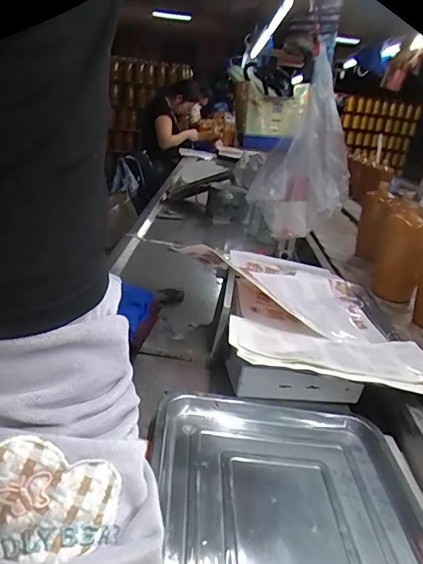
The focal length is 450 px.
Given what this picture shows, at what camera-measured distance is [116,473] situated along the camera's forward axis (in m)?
0.20

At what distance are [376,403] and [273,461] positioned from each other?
0.602 feet

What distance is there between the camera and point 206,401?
1.717ft

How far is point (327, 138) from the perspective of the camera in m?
0.95

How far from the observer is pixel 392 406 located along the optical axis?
1.847ft

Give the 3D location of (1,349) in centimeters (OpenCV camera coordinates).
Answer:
(-8.3, 2.7, 17.9)

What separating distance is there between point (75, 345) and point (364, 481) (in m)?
0.39

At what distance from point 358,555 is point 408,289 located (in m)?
0.61

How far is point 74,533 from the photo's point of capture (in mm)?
181

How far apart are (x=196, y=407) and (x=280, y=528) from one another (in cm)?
15.3

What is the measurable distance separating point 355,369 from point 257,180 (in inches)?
20.36

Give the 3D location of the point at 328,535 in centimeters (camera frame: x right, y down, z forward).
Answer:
(10.5, 22.7, 40.6)

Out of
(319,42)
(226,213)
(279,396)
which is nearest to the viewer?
(279,396)

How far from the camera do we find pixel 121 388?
21.7 cm

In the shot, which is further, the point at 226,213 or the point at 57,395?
the point at 226,213

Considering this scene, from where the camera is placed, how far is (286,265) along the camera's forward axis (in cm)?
88.4

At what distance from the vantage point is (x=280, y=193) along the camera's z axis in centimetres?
90.2

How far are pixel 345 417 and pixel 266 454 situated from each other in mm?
115

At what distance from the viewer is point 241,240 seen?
4.379 feet

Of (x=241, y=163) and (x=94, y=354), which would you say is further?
(x=241, y=163)

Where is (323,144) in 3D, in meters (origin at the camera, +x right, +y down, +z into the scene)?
(0.235, -0.289, 0.951)

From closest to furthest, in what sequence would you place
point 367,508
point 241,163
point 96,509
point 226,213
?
point 96,509, point 367,508, point 226,213, point 241,163
